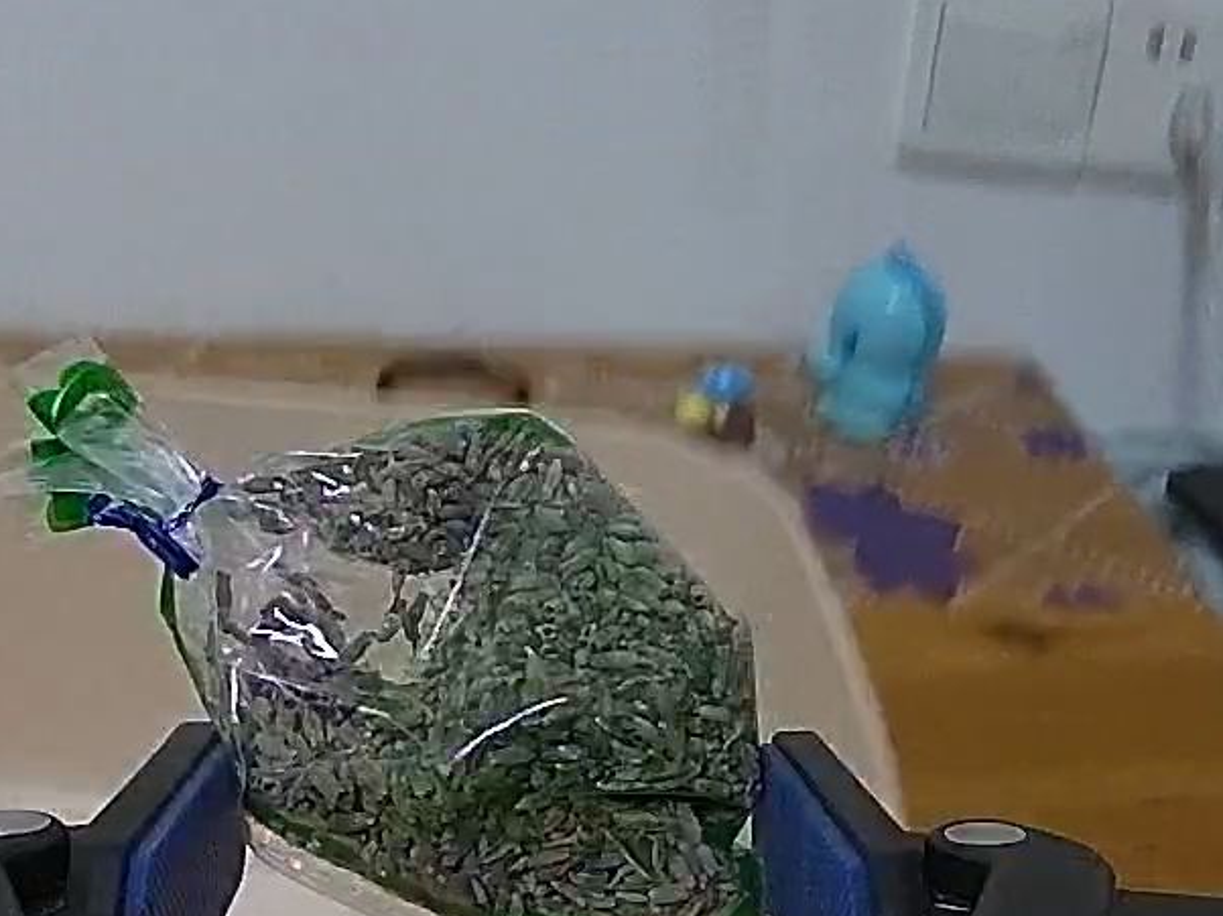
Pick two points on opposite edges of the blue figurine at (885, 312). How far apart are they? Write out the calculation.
True size: about 8.0 cm
Edges: (852, 440), (903, 244)
Apparent size = sqrt((903 - 852)^2 + (440 - 244)^2) = 203 px
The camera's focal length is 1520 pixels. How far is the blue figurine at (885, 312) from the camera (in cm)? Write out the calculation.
Depth = focal length * true size / apparent size = 1520 * 8.0 / 203 = 59.9 cm
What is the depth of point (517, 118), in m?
0.613
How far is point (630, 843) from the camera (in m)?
0.131
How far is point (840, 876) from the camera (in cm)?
10.5
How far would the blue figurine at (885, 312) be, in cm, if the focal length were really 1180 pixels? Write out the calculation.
Depth = focal length * true size / apparent size = 1180 * 8.0 / 203 = 46.5 cm
